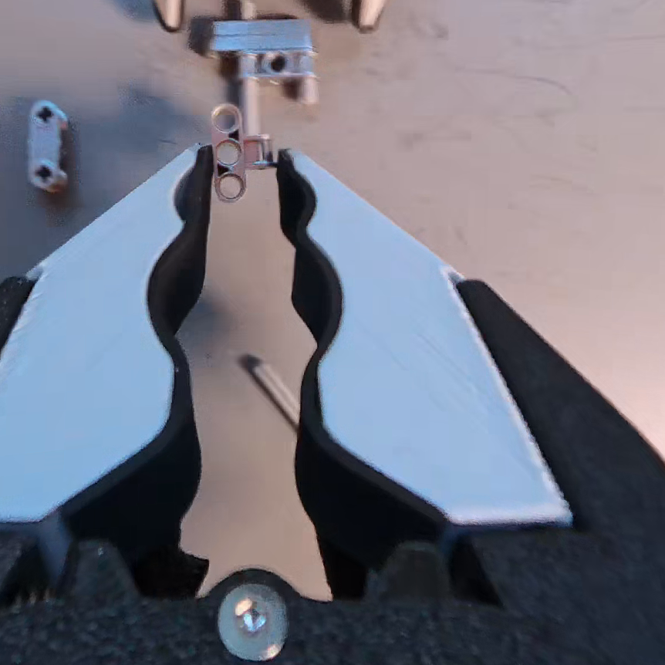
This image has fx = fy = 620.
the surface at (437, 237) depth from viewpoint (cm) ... 17.4
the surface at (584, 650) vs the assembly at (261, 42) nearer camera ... surface at (584, 650)
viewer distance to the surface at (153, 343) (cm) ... 8.3
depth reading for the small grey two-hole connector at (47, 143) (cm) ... 15.1
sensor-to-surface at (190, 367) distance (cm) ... 16.9
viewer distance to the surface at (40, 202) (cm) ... 15.9
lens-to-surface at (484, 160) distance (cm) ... 17.4
